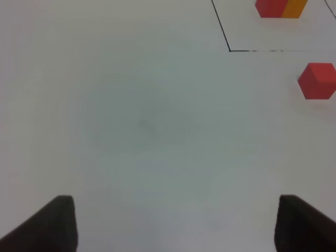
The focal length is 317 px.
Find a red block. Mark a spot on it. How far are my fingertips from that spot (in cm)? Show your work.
Where the fingertips would meet: at (179, 205), depth ≈ 12.4 cm
Red block: at (319, 79), depth ≈ 46.2 cm
Forward = object depth - fingertip depth = 46.2 - 12.4 = 33.8 cm
Right of the fingertips ≈ 20.9 cm
Down from the fingertips ≈ -9.9 cm
Distance = √(forward² + right² + down²) = √(33.8² + 20.9² + (-9.9)²) = 41.0 cm
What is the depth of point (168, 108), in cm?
45.9
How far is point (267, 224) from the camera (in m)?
0.367
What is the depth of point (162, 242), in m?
0.344
